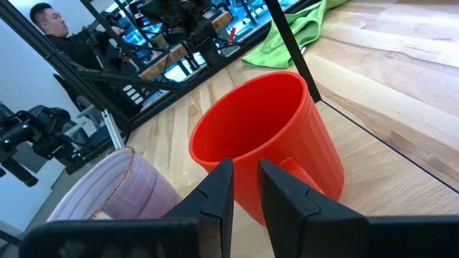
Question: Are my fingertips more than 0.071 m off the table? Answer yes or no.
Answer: yes

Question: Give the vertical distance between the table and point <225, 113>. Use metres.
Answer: 0.08

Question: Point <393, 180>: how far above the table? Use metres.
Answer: 0.00

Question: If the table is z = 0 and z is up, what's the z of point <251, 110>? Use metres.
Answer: 0.07

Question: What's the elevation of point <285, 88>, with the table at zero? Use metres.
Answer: 0.08

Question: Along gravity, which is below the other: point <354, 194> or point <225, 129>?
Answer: point <354, 194>

